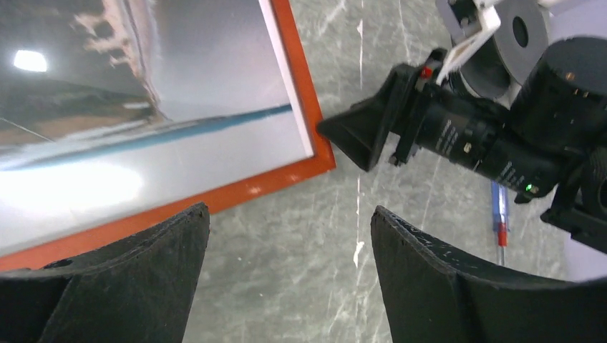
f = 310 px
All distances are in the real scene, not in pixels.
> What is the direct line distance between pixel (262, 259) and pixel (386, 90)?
0.201 meters
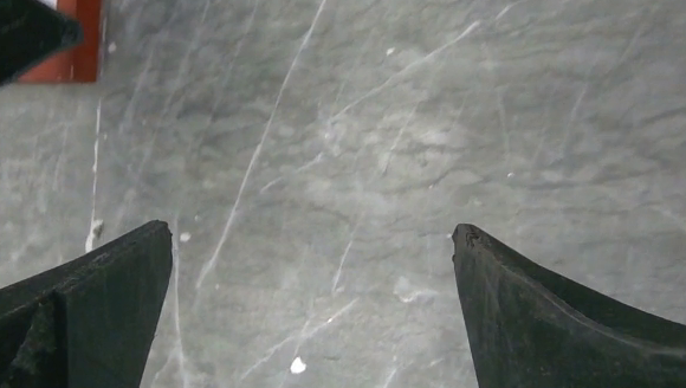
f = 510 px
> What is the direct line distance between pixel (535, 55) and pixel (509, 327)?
0.171 meters
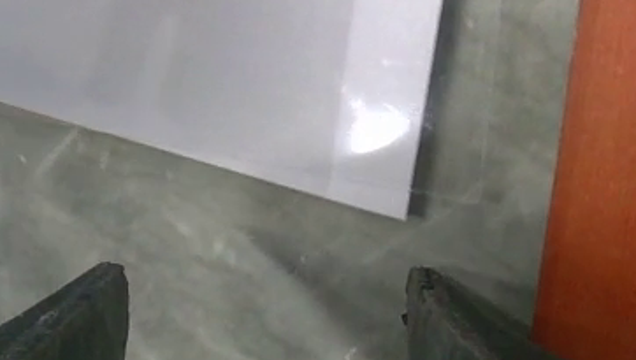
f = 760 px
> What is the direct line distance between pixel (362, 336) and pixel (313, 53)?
0.060 meters
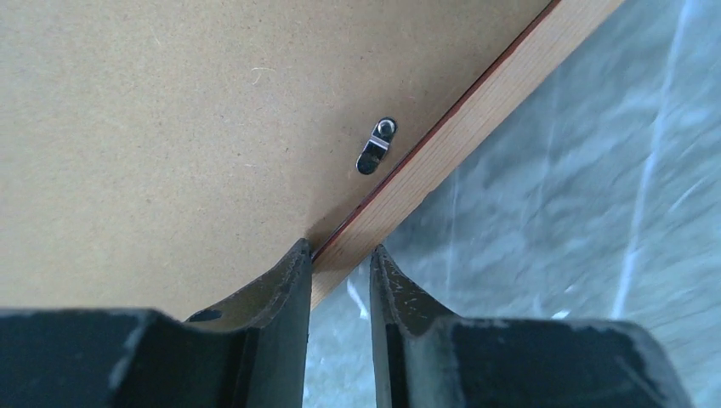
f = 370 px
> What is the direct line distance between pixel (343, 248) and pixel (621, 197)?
0.117 meters
